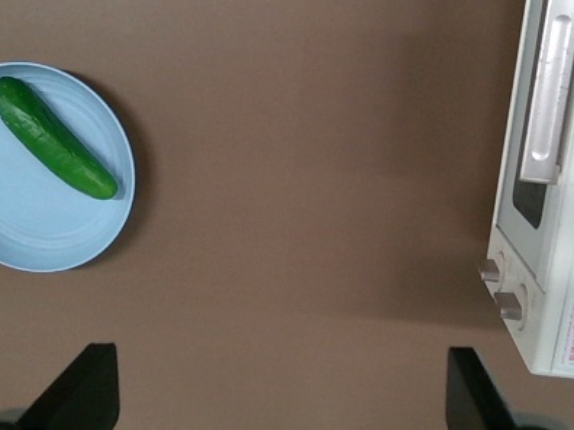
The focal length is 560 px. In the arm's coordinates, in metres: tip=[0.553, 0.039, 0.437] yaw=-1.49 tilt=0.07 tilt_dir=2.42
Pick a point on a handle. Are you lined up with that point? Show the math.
Handle: at (568, 3)
Spot straight below the gripper: (340, 133)
Offset right in the image ≈ 0.160 m
Offset up in the image ≈ 0.111 m
Image right, in the arm's axes = (cos(yaw), sin(yaw)) = (cos(-1.49), sin(-1.49)) = (0.081, -0.997)
Image up, in the arm's axes = (-sin(yaw), cos(yaw)) = (0.997, 0.081)
Move = offset right * image right + offset up * image up = 0.160 * (0.081, -0.997) + 0.111 * (0.997, 0.081) = (0.124, -0.151) m
Target = tip + move = (0.553, 0.039) + (0.124, -0.151) = (0.677, -0.112) m
Length of the move = sqrt(0.124^2 + (-0.151)^2) = 0.195 m
Lined up (within 0.02 m)? 0.195 >= 0.02, so no
